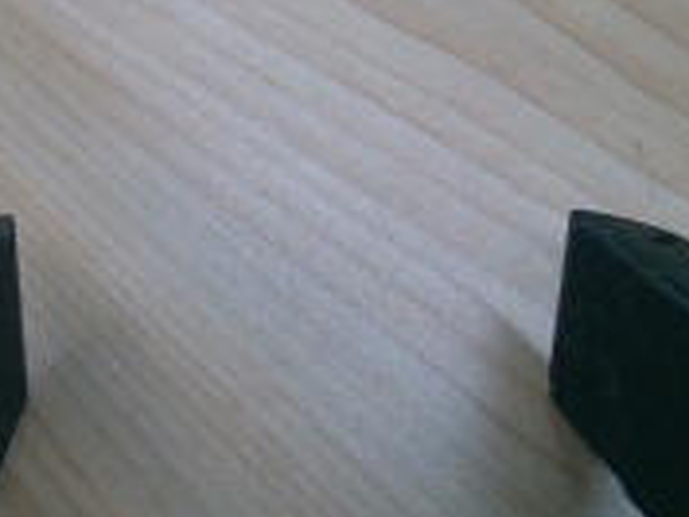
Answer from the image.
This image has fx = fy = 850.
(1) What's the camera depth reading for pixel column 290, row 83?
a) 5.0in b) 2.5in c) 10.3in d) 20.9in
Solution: a) 5.0in
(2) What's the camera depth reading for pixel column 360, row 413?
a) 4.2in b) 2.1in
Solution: a) 4.2in
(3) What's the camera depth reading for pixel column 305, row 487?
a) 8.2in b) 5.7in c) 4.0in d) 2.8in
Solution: c) 4.0in
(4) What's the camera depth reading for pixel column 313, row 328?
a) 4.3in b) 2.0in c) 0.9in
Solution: a) 4.3in
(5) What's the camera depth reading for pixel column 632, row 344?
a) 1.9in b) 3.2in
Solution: b) 3.2in
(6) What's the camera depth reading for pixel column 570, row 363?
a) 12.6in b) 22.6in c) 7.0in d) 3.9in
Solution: d) 3.9in
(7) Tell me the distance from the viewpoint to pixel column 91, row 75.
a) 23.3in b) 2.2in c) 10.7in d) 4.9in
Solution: d) 4.9in
